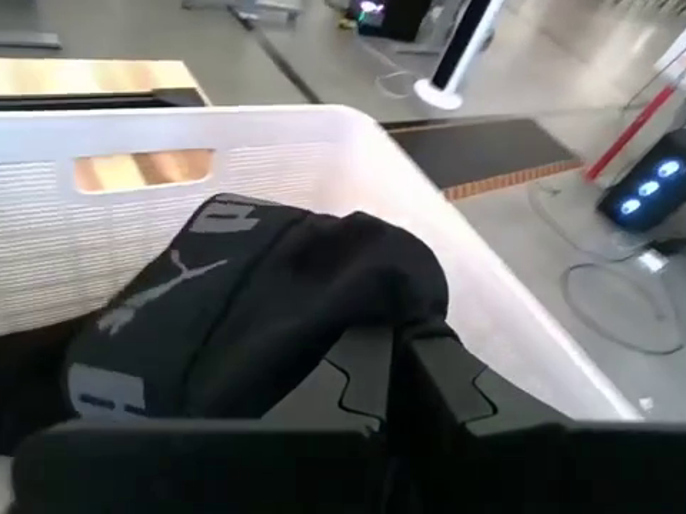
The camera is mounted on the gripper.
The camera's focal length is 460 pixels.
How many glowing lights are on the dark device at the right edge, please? There are three glowing lights on it.
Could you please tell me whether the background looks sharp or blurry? The background looks somewhat blurry.
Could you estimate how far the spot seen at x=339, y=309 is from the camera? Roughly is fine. Its depth is about 0.1 meters.
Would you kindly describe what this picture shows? A gripper is holding a piece of black fabric with grey markings over a white plastic basket, with a grey floor, cables and some equipment in the background.
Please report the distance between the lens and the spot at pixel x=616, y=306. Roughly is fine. The spot at pixel x=616, y=306 sits about 2.0 meters away.
